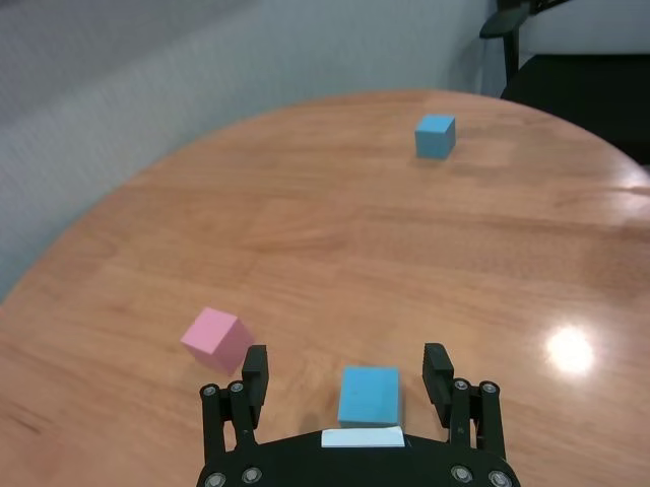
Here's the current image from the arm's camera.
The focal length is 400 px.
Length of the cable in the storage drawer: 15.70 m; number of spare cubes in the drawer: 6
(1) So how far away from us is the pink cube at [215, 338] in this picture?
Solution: approx. 25.7cm
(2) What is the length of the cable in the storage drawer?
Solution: 15.70 m
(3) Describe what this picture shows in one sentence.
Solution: A black two-fingered gripper reaches over a round wooden table with two blue cubes and a pink cube on it, with part of a black chair behind.
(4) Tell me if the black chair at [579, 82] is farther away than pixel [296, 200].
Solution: yes
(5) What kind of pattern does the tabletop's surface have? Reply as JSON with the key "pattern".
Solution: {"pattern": "wood grain"}
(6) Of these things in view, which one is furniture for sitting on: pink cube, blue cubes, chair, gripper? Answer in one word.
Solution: Chair
